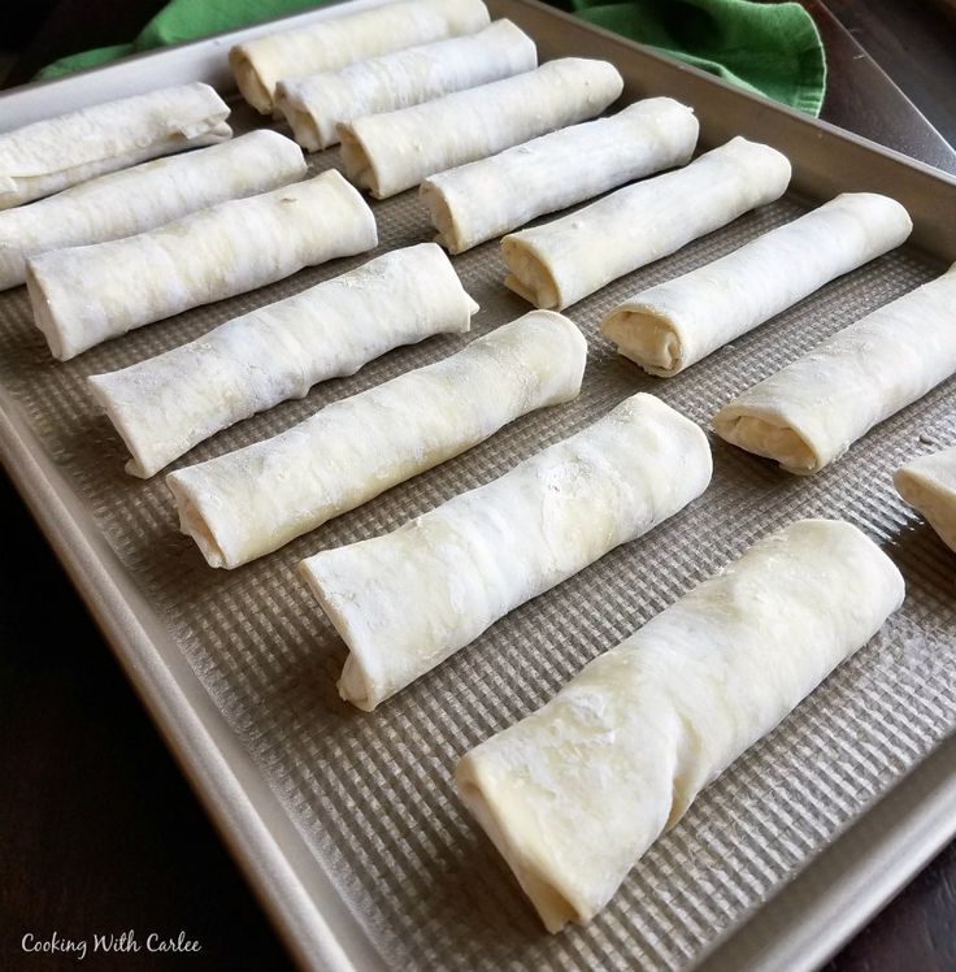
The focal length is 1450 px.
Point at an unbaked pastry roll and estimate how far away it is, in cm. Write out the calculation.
Pixel: (673, 711)
Edge pixels: (505, 855), (872, 543)
Size in pixels = sqrt((872 - 505)^2 + (855 - 543)^2) = 482 px
True size: about 10.2 cm
Distance from the camera = focal length * true size / size in pixels = 1450 * 10.2 / 482 = 30.7 cm
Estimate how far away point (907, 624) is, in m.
0.351
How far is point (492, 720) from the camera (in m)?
0.329
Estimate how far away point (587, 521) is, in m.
0.354
